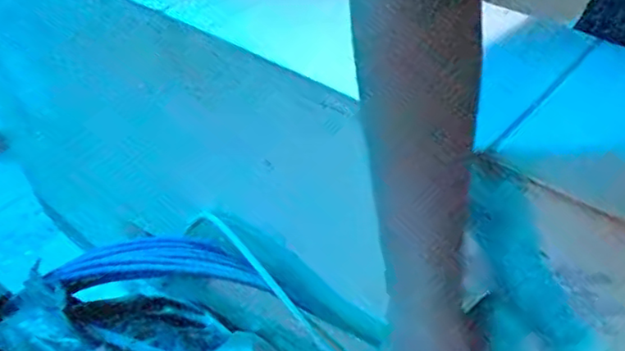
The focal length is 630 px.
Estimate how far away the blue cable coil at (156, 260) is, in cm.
62.1
